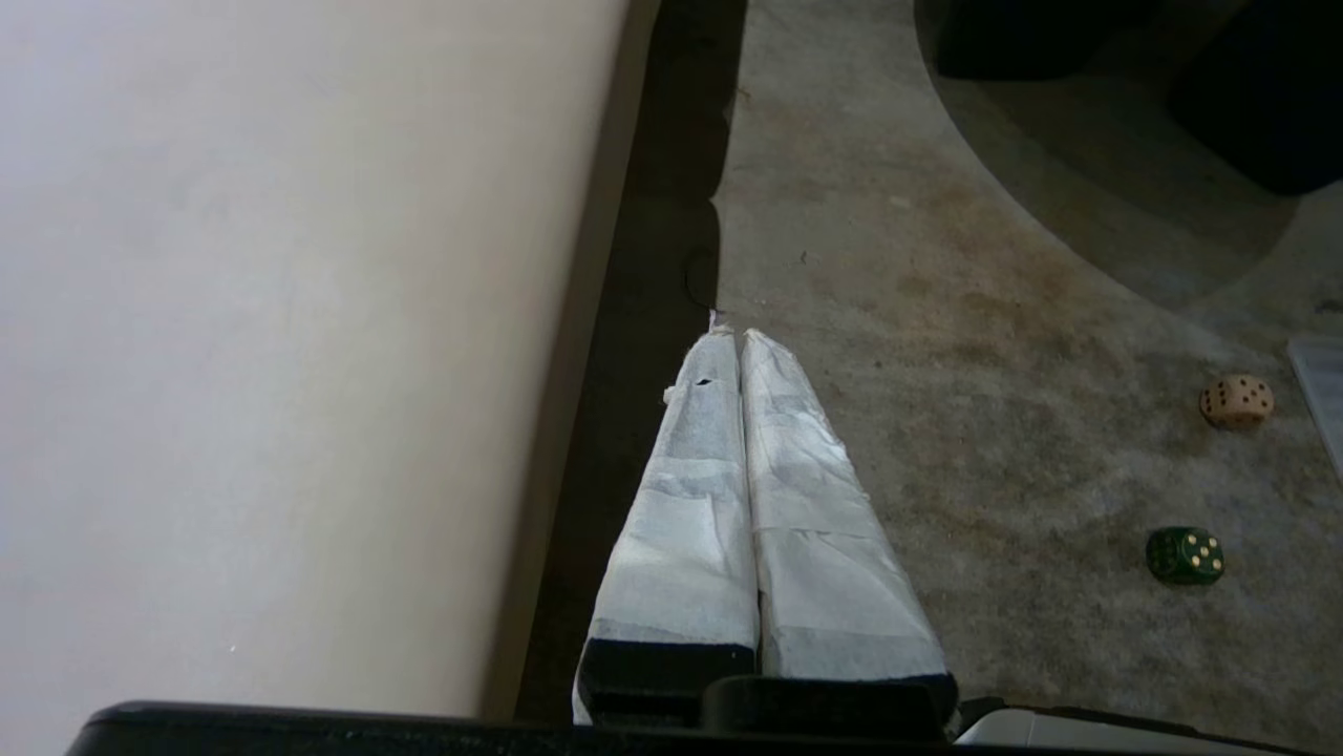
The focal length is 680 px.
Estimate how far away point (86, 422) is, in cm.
25.8
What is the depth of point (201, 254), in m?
0.290
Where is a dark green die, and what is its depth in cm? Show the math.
Pixel: (1187, 563)
Opposite edges: (1185, 526), (1185, 584)
Apparent span = 584 − 526 = 58 px
Real span ≈ 5.9 cm
Distance = focal length × real span / apparent span = 680 × 5.9 / 58 = 69.2 cm
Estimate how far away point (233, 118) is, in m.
0.321
